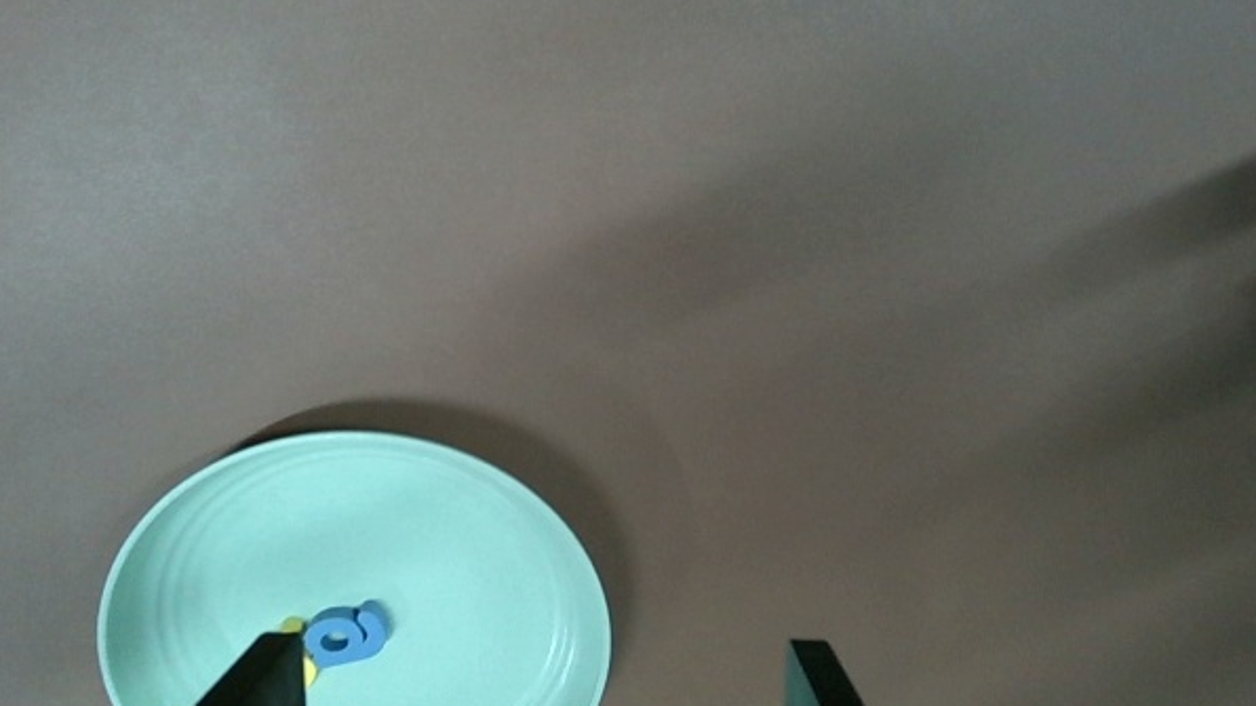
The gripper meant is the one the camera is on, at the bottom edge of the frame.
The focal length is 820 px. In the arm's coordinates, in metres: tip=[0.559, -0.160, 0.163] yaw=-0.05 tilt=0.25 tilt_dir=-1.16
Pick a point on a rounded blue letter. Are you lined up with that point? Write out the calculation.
Rounded blue letter: pixel (350, 635)
Going straight down, the gripper lands at: (522, 398)
Offset right in the picture ≈ -0.076 m
Offset up in the picture ≈ -0.097 m
Picture right, in the arm's axes = (cos(yaw), sin(yaw)) = (cos(-0.05), sin(-0.05)) = (0.999, -0.050)
Picture up, in the arm's axes = (-sin(yaw), cos(yaw)) = (0.050, 0.999)
Move = offset right · picture right + offset up · picture up = -0.076 · (0.999, -0.050) + (-0.097) · (0.050, 0.999) = (-0.081, -0.093) m
New position = tip + move = (0.559, -0.160) + (-0.081, -0.093) = (0.478, -0.253) m
Distance to move = √((-0.081)² + (-0.093)²) = 0.123 m
Lined up (within 0.02 m)? 0.123 ≥ 0.02, so no
